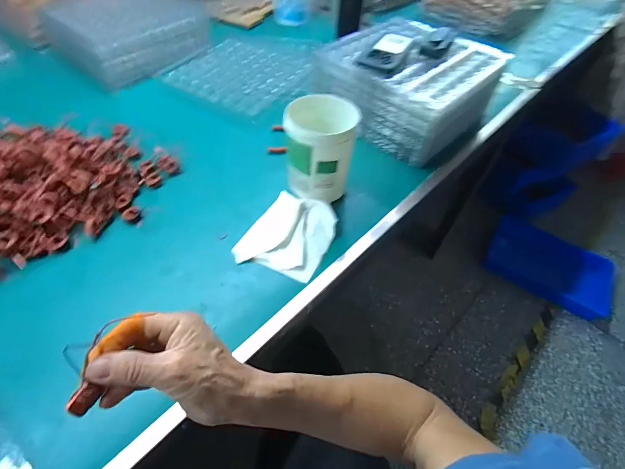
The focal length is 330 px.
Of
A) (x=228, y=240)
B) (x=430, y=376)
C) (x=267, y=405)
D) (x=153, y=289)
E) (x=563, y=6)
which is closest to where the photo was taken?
(x=267, y=405)

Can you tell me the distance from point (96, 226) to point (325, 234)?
33.9 centimetres

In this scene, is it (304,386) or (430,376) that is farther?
(430,376)

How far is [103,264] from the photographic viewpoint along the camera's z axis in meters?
0.463

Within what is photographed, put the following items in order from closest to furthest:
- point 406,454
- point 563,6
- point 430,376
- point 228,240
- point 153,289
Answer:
point 406,454 → point 153,289 → point 228,240 → point 430,376 → point 563,6

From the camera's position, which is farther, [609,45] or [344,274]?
[609,45]

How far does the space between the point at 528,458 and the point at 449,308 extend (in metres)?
1.024

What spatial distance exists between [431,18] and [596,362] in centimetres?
130.4

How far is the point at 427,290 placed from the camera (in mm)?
1230

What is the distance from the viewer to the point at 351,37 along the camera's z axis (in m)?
0.712

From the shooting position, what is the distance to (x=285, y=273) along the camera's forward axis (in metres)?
0.460

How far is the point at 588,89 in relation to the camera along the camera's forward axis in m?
1.198

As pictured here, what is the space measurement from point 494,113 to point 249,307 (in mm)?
679

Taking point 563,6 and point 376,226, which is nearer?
point 376,226

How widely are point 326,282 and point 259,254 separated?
10.4 centimetres

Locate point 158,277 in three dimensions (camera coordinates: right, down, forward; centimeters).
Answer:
(-21.4, 6.0, 45.7)

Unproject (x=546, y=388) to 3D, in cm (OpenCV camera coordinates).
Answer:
(75.7, 49.7, 106.5)

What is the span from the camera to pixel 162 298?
1.430ft

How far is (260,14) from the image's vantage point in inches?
40.69

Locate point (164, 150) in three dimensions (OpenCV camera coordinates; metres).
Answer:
(-0.269, -0.153, 0.597)

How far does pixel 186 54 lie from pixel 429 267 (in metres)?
1.049

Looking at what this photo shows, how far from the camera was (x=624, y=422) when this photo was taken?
3.382 ft

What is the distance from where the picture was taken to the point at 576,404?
104.4 cm
